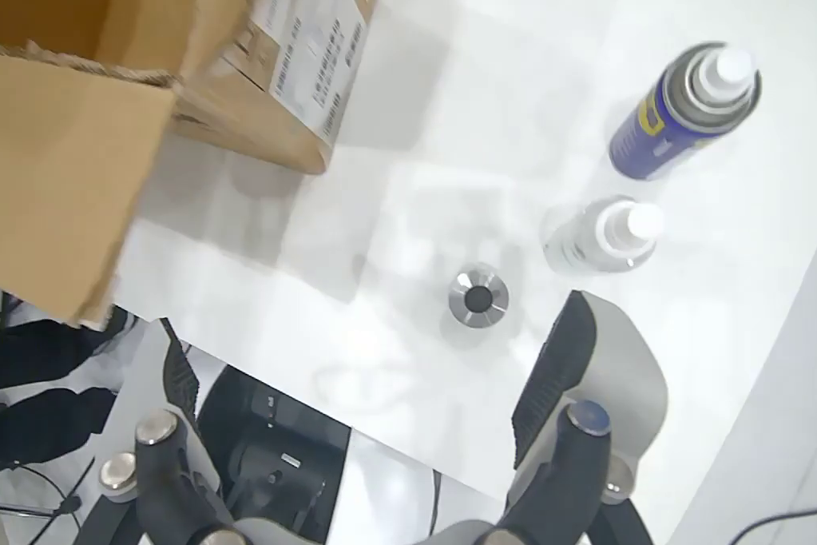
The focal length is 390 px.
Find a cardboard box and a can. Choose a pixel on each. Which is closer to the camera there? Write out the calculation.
Cardboard box: pixel (71, 2), depth: about 35.9 cm
Can: pixel (671, 122), depth: about 17.9 cm
Depths: 17.9 < 35.9
Closer to the camera: can
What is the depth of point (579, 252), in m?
0.197
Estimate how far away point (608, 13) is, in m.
0.267
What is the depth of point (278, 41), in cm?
22.1
